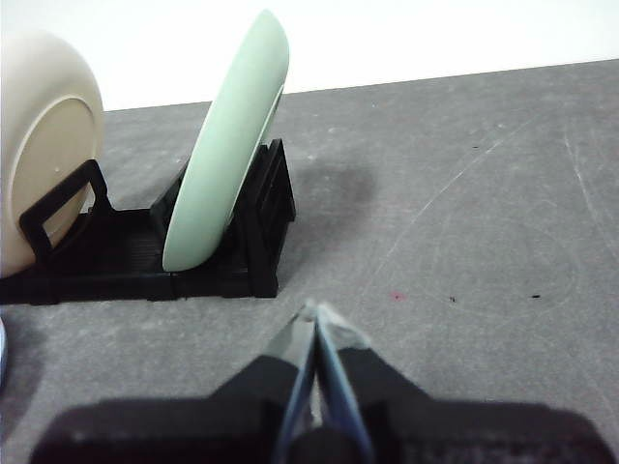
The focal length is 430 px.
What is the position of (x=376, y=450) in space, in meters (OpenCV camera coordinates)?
(0.009, 0.033, 0.065)

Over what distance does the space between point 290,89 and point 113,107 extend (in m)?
0.34

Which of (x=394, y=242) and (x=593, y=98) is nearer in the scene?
(x=394, y=242)

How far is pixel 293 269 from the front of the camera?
0.35 meters

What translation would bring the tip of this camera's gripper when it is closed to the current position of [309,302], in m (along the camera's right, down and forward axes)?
(-0.006, 0.026, 0.181)

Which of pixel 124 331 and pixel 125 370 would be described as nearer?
pixel 125 370

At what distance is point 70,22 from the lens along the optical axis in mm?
735

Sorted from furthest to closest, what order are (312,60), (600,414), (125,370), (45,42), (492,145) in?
(312,60) → (492,145) → (45,42) → (125,370) → (600,414)

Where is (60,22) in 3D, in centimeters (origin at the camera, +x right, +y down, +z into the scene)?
(-43.4, -35.2, 73.7)

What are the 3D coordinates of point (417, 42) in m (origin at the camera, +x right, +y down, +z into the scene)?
(0.157, -0.296, 0.687)

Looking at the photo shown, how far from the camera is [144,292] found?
1.103 feet

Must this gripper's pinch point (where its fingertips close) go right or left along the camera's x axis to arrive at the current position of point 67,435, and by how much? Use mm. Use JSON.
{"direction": "left", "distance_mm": 29}

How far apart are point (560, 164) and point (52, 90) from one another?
0.44 meters

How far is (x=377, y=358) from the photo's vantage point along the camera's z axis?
3.77 inches

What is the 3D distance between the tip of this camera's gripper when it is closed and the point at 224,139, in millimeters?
138

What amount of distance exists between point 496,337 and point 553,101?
1.360 ft

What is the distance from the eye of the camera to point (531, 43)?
0.67 metres

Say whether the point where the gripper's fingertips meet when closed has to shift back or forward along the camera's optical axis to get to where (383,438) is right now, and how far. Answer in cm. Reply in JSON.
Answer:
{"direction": "back", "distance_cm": 7.3}

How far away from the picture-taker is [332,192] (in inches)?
17.43

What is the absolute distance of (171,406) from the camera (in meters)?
0.06

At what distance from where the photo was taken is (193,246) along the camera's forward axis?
27.2 centimetres

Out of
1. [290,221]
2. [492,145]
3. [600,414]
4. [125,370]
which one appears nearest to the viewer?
[600,414]

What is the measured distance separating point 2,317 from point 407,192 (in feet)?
1.18

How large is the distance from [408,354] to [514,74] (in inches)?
22.12

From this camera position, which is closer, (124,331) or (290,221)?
(124,331)

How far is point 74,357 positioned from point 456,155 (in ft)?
1.30

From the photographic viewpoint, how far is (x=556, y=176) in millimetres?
407
